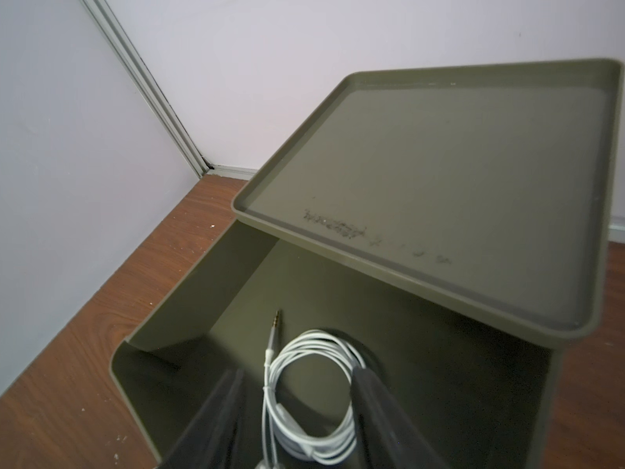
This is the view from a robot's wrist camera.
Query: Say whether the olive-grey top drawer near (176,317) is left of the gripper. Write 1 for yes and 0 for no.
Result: 1
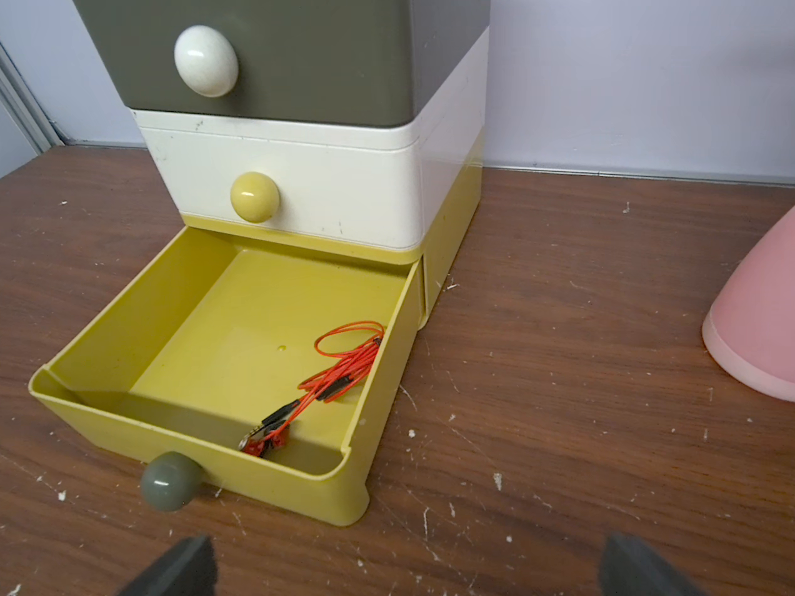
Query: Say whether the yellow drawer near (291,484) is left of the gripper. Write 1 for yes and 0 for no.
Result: 1
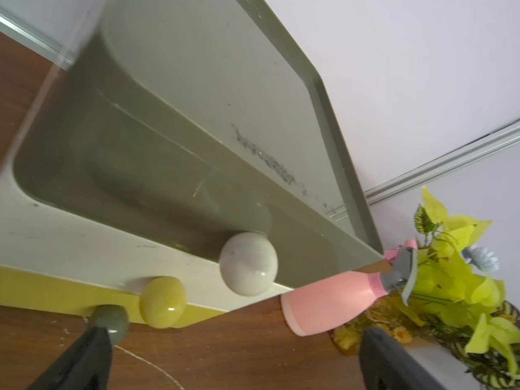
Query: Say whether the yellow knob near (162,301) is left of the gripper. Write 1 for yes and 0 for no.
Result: 1
